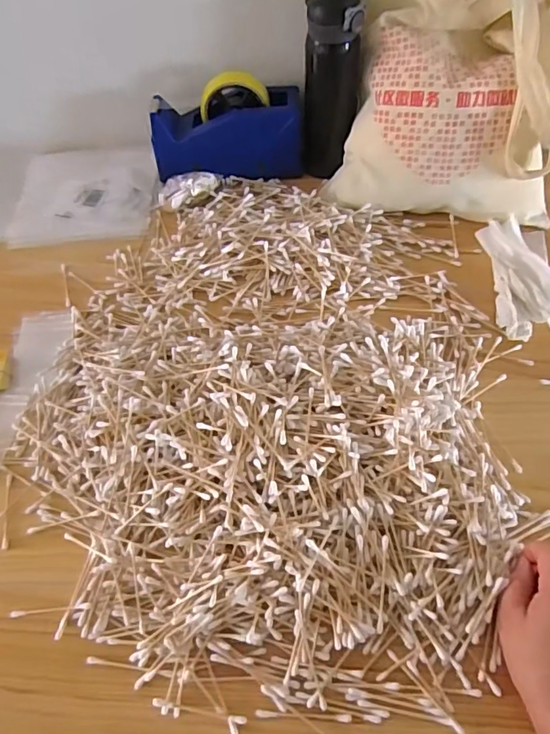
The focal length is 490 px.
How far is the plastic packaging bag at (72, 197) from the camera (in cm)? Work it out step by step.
Opposite edges: (16, 202), (155, 189)
True span ≈ 19.9 cm
Span in pixels = √((155 - 16)² + (202 - 189)²) = 140 px
Depth = focal length × true span / span in pixels = 490 × 19.9 / 140 = 69.7 cm
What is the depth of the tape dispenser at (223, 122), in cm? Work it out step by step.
Opposite edges: (150, 127), (302, 127)
True span ≈ 20.5 cm
Span in pixels = 302 - 150 = 152 px
Depth = focal length × true span / span in pixels = 490 × 20.5 / 152 = 66.1 cm
